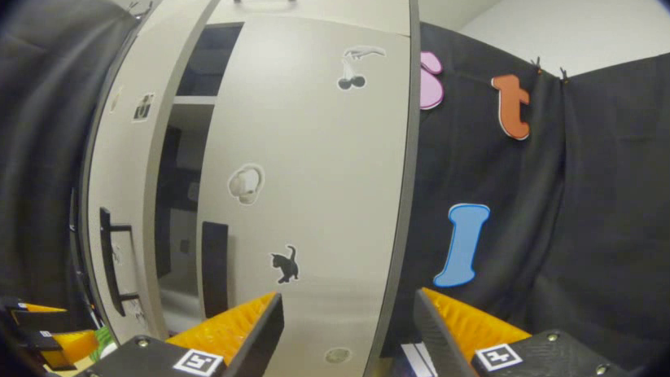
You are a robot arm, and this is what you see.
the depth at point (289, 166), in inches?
About 12.7in.
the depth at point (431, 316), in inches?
About 4.4in.
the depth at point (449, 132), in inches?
About 27.3in.
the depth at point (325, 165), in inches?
About 12.8in.
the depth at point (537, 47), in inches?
About 33.9in.
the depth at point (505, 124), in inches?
About 27.6in.
